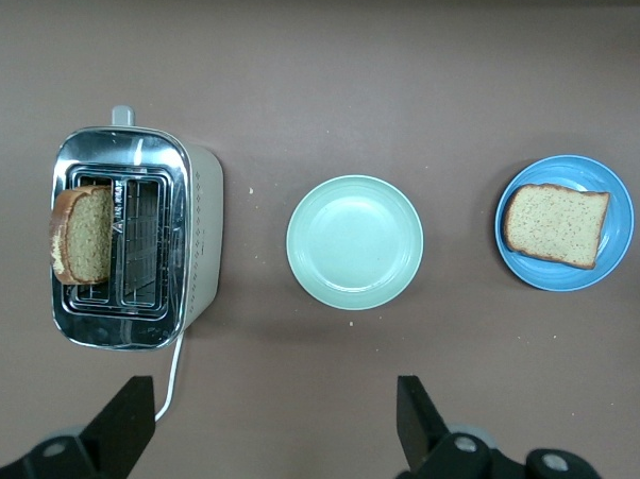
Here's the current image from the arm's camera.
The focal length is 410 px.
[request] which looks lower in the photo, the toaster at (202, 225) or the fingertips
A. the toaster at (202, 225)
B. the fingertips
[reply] B
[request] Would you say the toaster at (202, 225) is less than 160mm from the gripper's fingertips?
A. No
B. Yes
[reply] A
